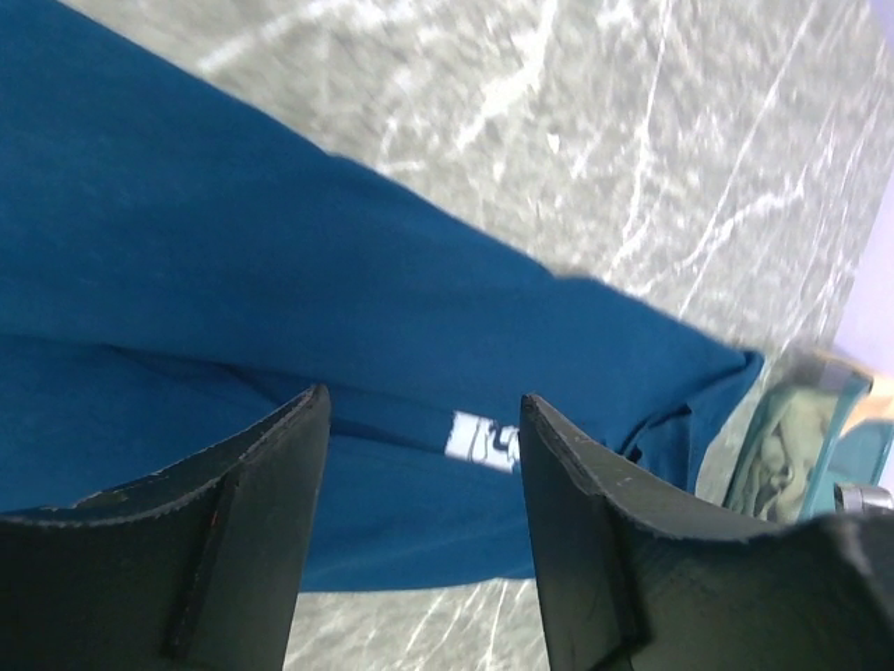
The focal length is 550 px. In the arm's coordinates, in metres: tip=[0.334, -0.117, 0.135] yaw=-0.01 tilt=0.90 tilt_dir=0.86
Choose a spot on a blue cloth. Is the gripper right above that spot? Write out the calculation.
Blue cloth: pixel (203, 266)
Going straight down, the gripper lands at: (270, 331)
Error right in the picture: about -0.024 m
Error up in the picture: about 0.029 m
Picture right, in the arm's axes = (cos(yaw), sin(yaw)) = (cos(-0.01), sin(-0.01)) = (1.000, -0.010)
Picture up, in the arm's axes = (-sin(yaw), cos(yaw)) = (0.010, 1.000)
Move = error right * picture right + error up * picture up = -0.024 * (1.000, -0.010) + 0.029 * (0.010, 1.000) = (-0.024, 0.029) m
New position = tip + move = (0.334, -0.117) + (-0.024, 0.029) = (0.310, -0.088) m
Length of the move = sqrt((-0.024)^2 + 0.029^2) = 0.038 m
Lined up (within 0.02 m)? 0.038 >= 0.02, so no
